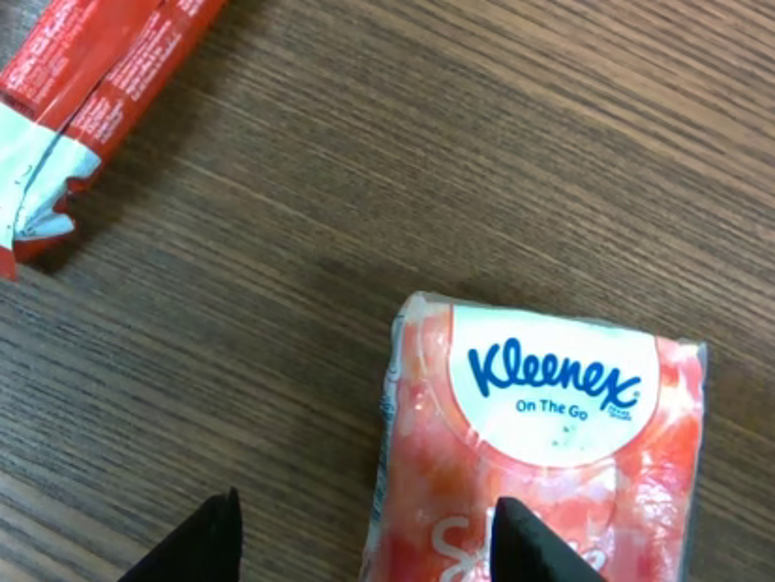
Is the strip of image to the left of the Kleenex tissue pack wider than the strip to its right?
yes
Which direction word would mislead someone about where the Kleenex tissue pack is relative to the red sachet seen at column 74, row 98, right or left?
left
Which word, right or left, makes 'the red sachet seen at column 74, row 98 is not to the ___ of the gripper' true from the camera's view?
right
